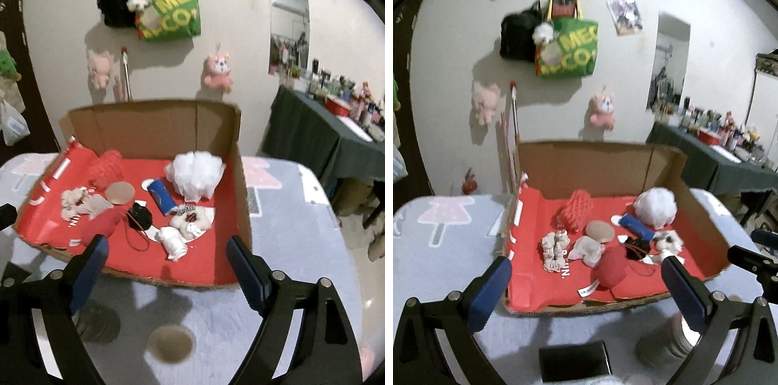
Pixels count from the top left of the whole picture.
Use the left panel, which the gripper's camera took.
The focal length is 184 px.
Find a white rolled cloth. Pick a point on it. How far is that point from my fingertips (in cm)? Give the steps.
Where the fingertips would meet: pixel (167, 239), depth ≈ 12.9 cm
White rolled cloth: pixel (172, 241), depth ≈ 23.8 cm
Ahead = object depth - fingertip depth = 23.8 - 12.9 = 10.9 cm
Right of the fingertips ≈ 0.7 cm
Down from the fingertips ≈ 3.4 cm
Straight-line distance = sqrt(ahead^2 + right^2 + down^2) = sqrt(10.9^2 + 0.7^2 + 3.4^2) = 11.4 cm
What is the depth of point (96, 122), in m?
0.354
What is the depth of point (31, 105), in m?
1.076
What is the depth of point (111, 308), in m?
0.195
